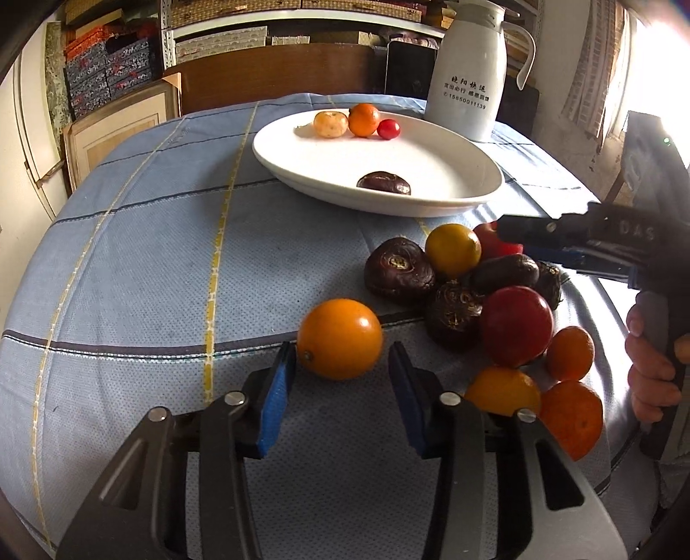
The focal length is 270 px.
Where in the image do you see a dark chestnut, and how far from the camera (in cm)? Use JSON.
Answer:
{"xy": [384, 184], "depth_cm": 18.0}

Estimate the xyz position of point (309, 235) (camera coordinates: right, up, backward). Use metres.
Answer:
(-0.023, 0.034, -0.186)

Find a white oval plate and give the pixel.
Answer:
[452,194]

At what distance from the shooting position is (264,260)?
0.170m

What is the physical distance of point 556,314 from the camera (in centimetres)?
15.4

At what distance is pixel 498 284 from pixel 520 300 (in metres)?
0.040

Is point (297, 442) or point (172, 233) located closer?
point (297, 442)

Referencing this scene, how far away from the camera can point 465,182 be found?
245 millimetres

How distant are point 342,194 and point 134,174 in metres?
0.303

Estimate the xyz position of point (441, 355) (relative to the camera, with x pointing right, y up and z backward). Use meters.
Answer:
(0.054, -0.039, -0.133)

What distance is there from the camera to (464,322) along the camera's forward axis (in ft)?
0.407

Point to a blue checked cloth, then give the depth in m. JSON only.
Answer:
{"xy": [151, 258], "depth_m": 0.164}

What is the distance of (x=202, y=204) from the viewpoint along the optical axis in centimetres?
20.7

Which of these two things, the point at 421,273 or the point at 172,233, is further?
the point at 172,233

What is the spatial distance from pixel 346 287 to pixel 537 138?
1689mm

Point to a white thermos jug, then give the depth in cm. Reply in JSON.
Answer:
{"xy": [471, 72], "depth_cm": 29.7}

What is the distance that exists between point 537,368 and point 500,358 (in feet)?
0.197

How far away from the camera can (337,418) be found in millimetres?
111

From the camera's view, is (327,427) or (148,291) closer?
(327,427)

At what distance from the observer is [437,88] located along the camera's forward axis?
1.176 ft

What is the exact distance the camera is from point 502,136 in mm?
439

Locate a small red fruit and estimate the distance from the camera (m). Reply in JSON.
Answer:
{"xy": [388, 128], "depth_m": 0.293}

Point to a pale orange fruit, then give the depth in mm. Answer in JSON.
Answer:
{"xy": [330, 123], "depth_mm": 273}
